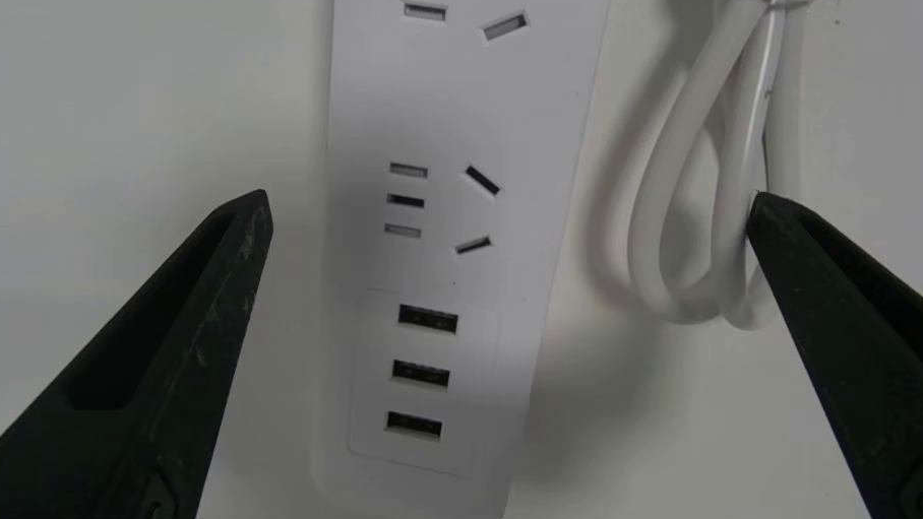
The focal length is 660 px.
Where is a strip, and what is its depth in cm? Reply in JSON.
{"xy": [465, 163], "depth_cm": 12.4}
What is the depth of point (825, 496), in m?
0.175
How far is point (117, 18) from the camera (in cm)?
15.9
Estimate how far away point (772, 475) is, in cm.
17.6
